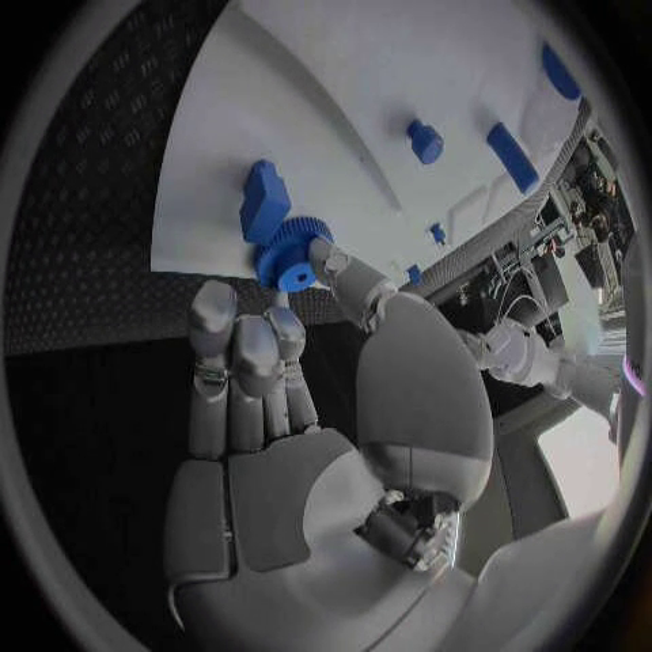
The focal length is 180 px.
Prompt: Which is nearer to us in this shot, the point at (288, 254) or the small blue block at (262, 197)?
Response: The small blue block.

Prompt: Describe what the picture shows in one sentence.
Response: A grey robotic hand reaches toward a blue gear-like part on a white surface scattered with other blue pieces, with another robot hand and cluttered equipment in the background.

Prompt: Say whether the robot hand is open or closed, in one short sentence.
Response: The hand is partly closed, with its thumb and fingertips around a blue toothed part.

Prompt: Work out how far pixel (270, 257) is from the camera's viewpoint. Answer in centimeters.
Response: 11.1 centimetres.

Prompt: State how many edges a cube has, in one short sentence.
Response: A cube has twelve edges.

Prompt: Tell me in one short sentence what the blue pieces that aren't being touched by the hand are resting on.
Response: They are resting on a white surface.

